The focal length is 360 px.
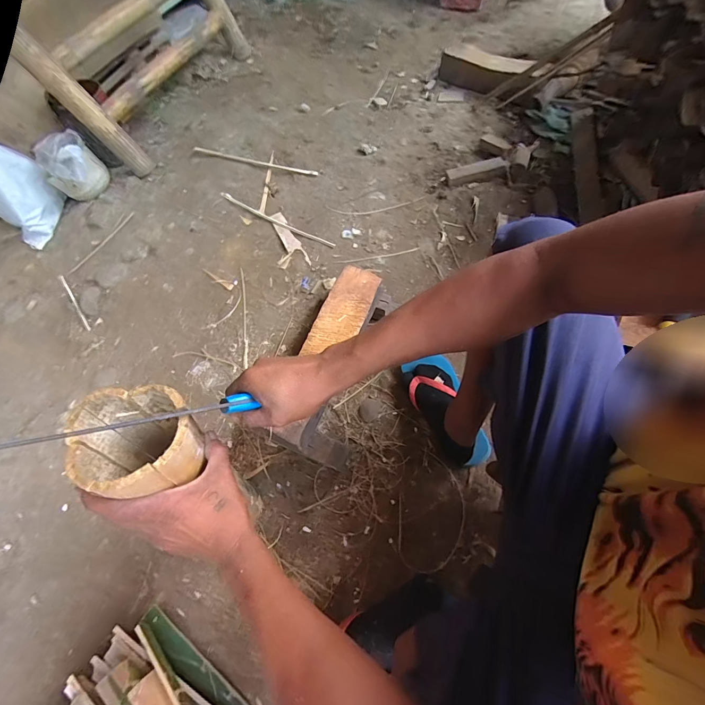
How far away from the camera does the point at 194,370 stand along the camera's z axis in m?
0.91

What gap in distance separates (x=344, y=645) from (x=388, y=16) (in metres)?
2.58

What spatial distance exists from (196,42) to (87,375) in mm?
1393

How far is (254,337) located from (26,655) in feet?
2.39

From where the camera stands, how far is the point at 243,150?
55.04 inches

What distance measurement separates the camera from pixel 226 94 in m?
1.49

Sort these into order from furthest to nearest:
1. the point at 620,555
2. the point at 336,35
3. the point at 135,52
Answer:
the point at 336,35 → the point at 135,52 → the point at 620,555

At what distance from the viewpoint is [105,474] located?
0.36m

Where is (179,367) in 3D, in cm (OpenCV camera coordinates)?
(-44.1, 3.8, 92.0)

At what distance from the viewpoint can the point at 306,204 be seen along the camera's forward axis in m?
1.20

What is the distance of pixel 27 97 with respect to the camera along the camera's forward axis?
1.18 meters

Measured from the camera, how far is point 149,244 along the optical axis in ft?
3.81

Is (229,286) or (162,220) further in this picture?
(162,220)

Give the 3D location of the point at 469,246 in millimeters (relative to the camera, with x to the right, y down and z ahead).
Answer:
(358, -326, 1081)

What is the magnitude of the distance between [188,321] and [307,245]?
0.41 metres

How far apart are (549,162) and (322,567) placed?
135.7 centimetres

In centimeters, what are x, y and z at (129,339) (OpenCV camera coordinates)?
(-61.9, -3.7, 99.8)

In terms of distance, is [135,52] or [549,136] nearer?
[549,136]

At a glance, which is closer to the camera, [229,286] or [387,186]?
[229,286]

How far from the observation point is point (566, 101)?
1.32 m

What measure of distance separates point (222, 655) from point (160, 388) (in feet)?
1.76

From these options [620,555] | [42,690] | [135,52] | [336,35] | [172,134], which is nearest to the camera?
[620,555]

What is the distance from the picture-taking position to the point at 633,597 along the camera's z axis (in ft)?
0.85
